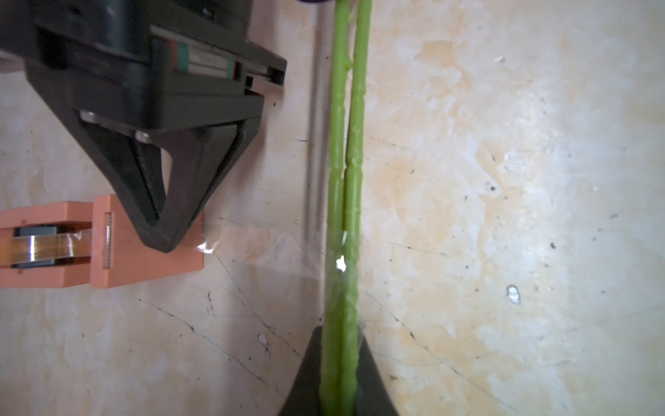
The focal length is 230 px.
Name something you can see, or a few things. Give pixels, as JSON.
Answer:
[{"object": "clear strip", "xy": [274, 248]}]

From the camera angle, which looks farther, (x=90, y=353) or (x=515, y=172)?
(x=90, y=353)

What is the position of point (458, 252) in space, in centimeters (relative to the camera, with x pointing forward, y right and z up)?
(12.0, 6.2, -2.3)

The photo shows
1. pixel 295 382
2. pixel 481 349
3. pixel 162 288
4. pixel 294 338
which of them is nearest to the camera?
pixel 295 382

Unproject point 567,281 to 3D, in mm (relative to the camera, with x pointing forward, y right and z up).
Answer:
(107, 106, -33)

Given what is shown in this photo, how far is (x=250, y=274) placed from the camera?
15.3cm

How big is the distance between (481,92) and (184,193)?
0.496ft

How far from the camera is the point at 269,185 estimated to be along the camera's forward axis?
6.07 inches

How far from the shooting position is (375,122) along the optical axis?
0.137 m

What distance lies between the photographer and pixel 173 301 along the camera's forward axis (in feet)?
0.557

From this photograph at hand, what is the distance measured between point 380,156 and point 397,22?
76 mm

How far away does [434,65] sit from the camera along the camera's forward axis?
0.427ft

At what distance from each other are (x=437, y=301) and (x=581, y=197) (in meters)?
0.080

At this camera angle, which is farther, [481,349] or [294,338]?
[294,338]

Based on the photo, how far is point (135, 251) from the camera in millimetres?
123

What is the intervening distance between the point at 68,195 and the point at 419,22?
31.6 cm

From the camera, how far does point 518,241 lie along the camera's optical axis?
0.113 metres

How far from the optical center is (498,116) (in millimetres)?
120
